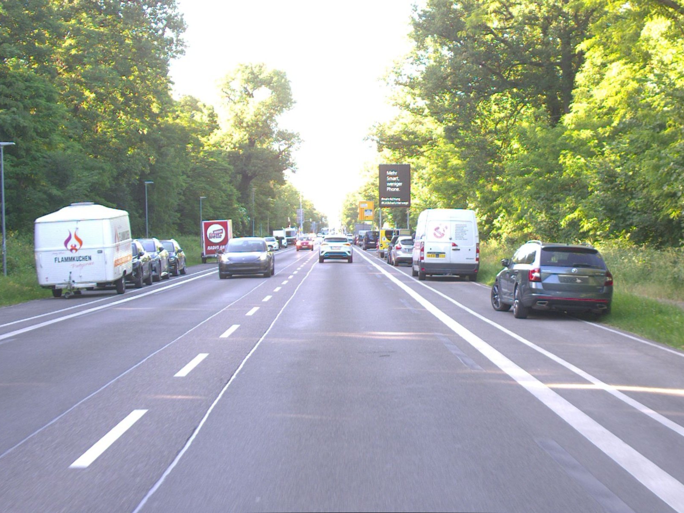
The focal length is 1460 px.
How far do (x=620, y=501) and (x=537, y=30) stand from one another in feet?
231

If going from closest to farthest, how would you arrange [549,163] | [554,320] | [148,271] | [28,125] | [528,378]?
[528,378] → [554,320] → [148,271] → [549,163] → [28,125]

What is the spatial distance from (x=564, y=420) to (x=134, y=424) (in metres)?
3.47

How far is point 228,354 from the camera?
711 inches

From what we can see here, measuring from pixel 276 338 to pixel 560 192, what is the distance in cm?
4841

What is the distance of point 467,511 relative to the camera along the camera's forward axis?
26.5ft

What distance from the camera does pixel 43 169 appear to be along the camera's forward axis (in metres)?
70.8

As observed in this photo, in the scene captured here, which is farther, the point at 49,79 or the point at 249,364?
the point at 49,79

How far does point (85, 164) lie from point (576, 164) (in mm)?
23239

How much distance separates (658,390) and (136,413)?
209 inches

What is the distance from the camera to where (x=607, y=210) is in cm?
5144

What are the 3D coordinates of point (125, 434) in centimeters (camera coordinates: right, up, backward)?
(-162, -133, -1098)

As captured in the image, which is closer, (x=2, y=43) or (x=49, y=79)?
(x=2, y=43)

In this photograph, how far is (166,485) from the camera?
8772 millimetres

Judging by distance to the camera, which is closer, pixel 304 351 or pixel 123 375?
pixel 123 375

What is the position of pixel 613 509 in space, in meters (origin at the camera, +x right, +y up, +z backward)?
(1.52, -1.41, -8.16)

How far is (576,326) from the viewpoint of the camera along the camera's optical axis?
80.7ft

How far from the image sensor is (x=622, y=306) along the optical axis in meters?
26.9

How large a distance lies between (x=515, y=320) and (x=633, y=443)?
1505 cm

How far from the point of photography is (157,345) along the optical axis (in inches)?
785

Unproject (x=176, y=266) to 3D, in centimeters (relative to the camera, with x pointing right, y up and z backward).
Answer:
(-592, -37, -5264)

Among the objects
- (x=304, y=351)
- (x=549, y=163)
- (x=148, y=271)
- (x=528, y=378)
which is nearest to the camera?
(x=528, y=378)

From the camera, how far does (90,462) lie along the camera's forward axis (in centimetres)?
973
